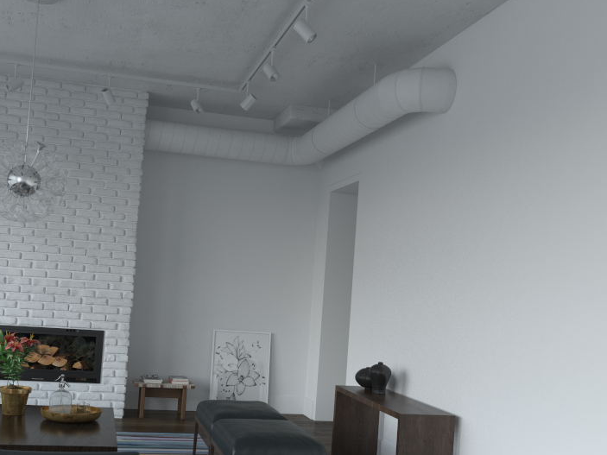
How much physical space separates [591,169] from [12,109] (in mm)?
5475

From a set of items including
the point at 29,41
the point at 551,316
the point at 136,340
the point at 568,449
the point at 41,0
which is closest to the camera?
the point at 568,449

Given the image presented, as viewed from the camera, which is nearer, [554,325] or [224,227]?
[554,325]

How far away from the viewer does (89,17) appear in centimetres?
561

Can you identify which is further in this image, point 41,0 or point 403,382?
point 403,382

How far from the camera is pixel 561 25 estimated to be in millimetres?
4236

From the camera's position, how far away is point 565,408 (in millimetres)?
3844

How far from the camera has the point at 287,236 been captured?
8498 millimetres

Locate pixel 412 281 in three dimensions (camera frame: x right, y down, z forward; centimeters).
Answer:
(83, 42, 586)

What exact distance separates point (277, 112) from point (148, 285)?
7.50 ft

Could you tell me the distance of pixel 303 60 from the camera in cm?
630

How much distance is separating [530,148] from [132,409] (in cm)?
520

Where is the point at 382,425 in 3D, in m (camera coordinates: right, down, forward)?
(0.64, 1.61, 6.18)

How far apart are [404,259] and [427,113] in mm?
1136

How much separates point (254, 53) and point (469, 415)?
3.27 meters

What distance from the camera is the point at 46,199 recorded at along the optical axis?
4952 mm

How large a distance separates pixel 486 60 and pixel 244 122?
3.88 meters

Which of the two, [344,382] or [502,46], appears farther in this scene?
[344,382]

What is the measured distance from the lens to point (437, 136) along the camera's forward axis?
5.67 meters

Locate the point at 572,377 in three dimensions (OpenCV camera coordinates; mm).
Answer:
(1339, 748, 3812)

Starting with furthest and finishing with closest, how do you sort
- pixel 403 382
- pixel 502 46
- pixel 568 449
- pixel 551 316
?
pixel 403 382, pixel 502 46, pixel 551 316, pixel 568 449

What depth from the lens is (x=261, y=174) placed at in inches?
333

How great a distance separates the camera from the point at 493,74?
493 centimetres
